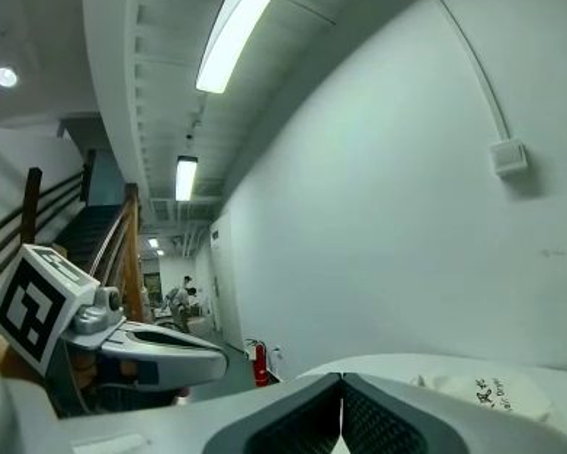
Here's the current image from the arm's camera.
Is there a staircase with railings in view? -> Yes, on the left
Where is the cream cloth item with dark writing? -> It is lying on the white table.
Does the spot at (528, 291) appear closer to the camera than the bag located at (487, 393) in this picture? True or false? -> false
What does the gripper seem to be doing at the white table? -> Probably reaching toward items on it
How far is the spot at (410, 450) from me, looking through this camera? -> ~37 millimetres
